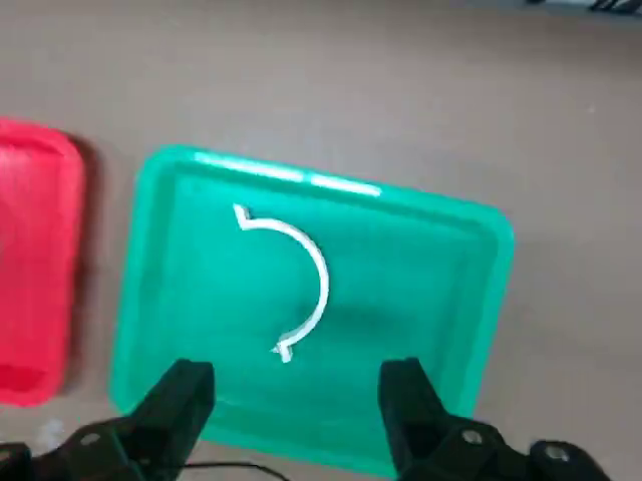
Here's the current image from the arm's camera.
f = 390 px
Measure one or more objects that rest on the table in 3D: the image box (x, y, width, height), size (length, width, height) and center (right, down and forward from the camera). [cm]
- green plastic tray: [110, 147, 404, 328]; [33.2, 26.1, 2.6]; [-1.4, 7.1, 35.8] cm

